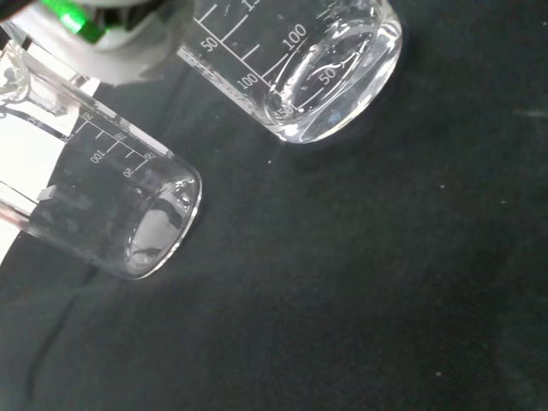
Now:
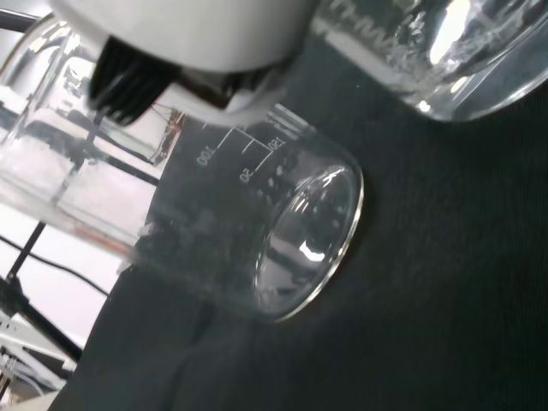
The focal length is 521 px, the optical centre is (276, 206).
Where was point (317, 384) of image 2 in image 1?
[149, 320]
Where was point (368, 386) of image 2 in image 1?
[173, 323]
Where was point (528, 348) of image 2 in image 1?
[240, 309]
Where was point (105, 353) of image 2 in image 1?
[11, 284]
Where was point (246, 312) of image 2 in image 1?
[115, 270]
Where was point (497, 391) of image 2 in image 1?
[223, 329]
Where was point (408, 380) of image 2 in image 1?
[191, 321]
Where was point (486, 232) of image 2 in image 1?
[246, 243]
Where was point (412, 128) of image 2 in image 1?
[237, 161]
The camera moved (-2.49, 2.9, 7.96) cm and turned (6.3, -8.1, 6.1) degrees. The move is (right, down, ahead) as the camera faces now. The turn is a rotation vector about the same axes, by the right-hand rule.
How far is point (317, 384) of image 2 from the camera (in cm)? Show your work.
Same point in image 1: (149, 320)
Lens distortion: small
Corrected for the turn = (149, 320) rotated by (-6.3, 8.1, -6.1) degrees = (238, 388)
Disparity in x = 238 - 317 = -79 px
Pixels from centre = 238 - 276 = -38 px
Depth = (focal length · move right - pixels from centre · move ahead) / disparity = (521 · (-2.49) - (-38) · 7.96) / (-79) = (-1297.29 - (-302.48)) / (-79) = -994.81 / (-79) = 12.6 cm
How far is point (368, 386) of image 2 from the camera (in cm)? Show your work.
Same point in image 1: (173, 323)
Lens distortion: small
Corrected for the turn = (173, 323) rotated by (-6.3, 8.1, -6.1) degrees = (262, 389)
Disparity in x = 262 - 368 = -106 px
Pixels from centre = 262 - 276 = -14 px
Depth = (focal length · move right - pixels from centre · move ahead) / disparity = (521 · (-2.49) - (-14) · 7.96) / (-106) = (-1297.29 - (-111.44)) / (-106) = -1185.85 / (-106) = 11.2 cm
